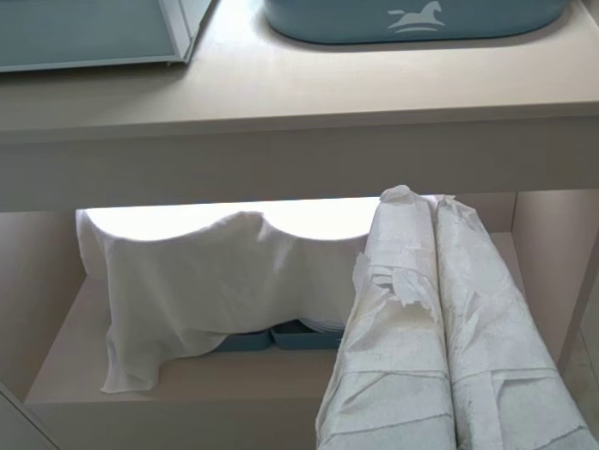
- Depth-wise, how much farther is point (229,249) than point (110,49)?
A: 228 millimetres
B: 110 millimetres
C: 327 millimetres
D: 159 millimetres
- A
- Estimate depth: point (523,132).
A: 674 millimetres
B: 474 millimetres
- B
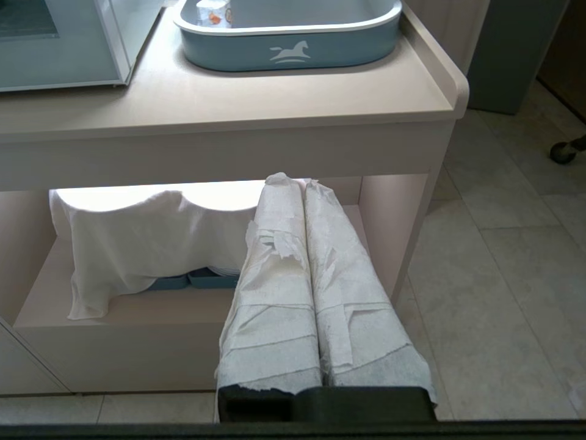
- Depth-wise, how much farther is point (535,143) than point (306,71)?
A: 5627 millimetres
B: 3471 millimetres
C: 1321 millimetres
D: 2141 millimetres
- C
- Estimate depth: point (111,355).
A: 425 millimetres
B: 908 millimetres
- B
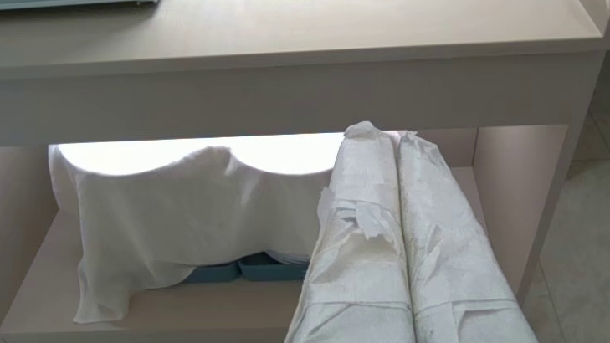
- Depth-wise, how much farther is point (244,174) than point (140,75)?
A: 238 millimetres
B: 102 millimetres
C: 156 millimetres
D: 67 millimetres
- A
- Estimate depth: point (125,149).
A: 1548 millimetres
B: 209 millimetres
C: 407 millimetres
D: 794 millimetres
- D
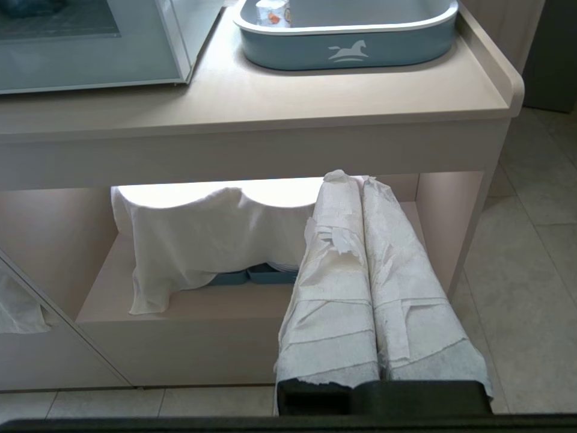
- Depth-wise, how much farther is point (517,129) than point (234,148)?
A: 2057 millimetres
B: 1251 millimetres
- B
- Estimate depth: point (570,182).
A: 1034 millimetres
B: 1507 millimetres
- B
